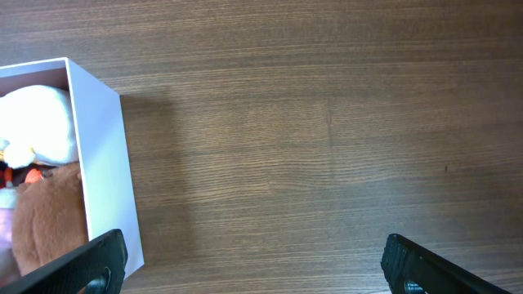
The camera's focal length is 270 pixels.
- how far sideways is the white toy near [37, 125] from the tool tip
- 18.6 cm to the left
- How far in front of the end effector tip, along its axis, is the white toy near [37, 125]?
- approximately 13.4 cm
